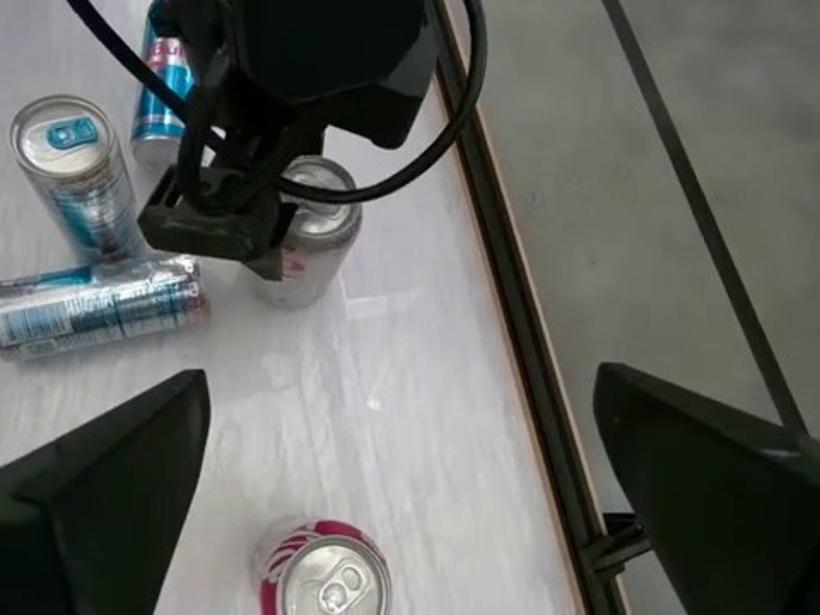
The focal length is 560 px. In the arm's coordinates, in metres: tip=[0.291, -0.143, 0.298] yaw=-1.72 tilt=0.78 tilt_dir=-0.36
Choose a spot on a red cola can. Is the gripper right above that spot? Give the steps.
Red cola can: pixel (323, 579)
Where the gripper would land: (276, 500)
Error right in the image ≈ 0.014 m
Error up in the image ≈ -0.042 m
Image right, in the arm's axes = (cos(yaw), sin(yaw)) = (cos(-1.72), sin(-1.72)) = (-0.149, -0.989)
Image up, in the arm's axes = (-sin(yaw), cos(yaw)) = (0.989, -0.149)
Move = error right × image right + error up × image up = 0.014 × (-0.149, -0.989) + (-0.042) × (0.989, -0.149) = (-0.044, -0.008) m
New position = tip + move = (0.291, -0.143) + (-0.044, -0.008) = (0.247, -0.151) m
Length of the move = √((-0.044)² + (-0.008)²) = 0.045 m
Lined up (within 0.02 m)? 0.045 ≥ 0.02, so no
